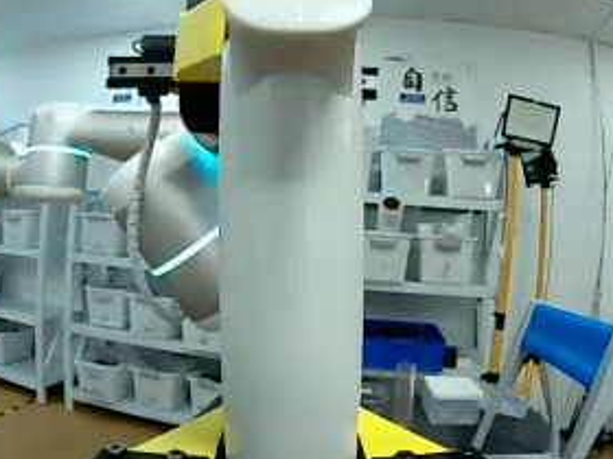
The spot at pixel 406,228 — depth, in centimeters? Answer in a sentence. In this image, the depth of the spot at pixel 406,228 is roughly 240.0 cm.
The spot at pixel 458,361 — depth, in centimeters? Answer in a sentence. In this image, the depth of the spot at pixel 458,361 is roughly 220.7 cm.
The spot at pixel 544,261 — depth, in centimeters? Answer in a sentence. In this image, the depth of the spot at pixel 544,261 is roughly 216.2 cm.
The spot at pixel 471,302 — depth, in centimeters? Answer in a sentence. In this image, the depth of the spot at pixel 471,302 is roughly 261.4 cm.
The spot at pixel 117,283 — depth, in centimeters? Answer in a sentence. In this image, the depth of the spot at pixel 117,283 is roughly 286.9 cm.
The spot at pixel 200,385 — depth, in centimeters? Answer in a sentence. In this image, the depth of the spot at pixel 200,385 is roughly 228.6 cm.
